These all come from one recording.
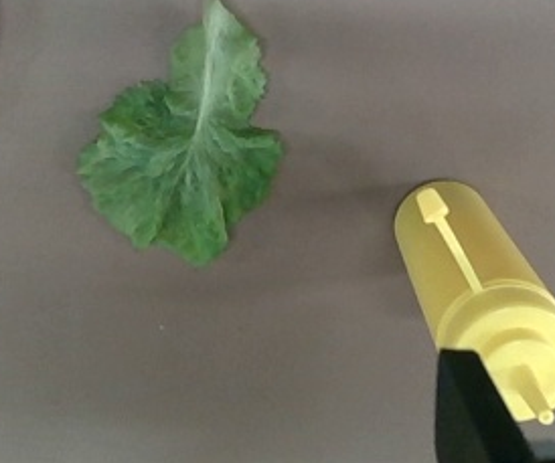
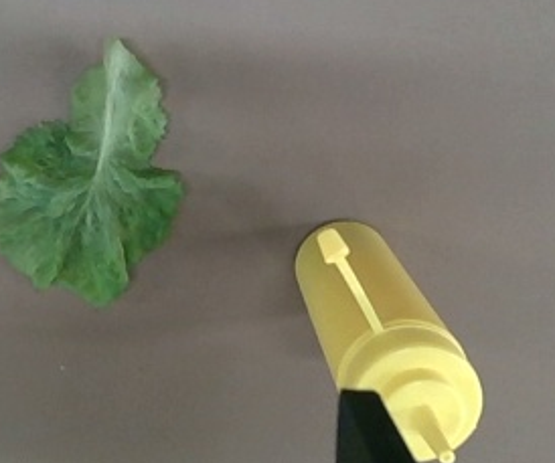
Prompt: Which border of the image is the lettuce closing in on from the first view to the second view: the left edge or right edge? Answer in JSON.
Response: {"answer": "left edge"}

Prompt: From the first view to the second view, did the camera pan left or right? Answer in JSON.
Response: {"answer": "right"}

